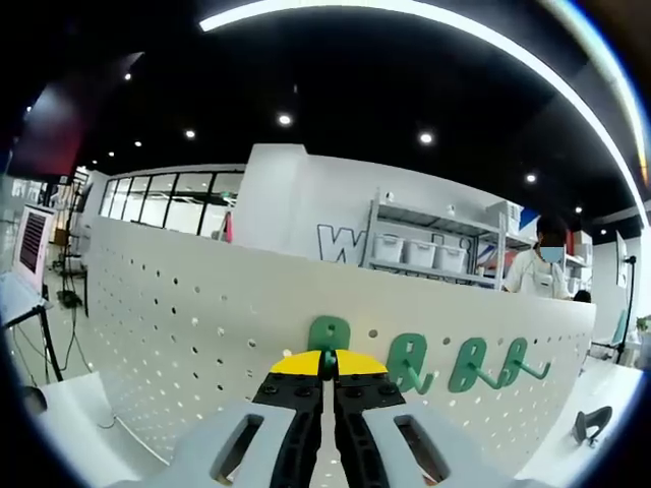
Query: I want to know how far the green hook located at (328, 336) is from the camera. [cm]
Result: 12
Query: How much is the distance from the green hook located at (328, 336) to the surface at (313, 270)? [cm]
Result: 4
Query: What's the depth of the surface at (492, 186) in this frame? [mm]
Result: 2509
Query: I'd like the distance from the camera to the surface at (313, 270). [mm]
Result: 129
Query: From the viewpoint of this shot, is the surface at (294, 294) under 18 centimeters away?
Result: yes
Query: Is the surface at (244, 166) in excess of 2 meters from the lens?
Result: yes
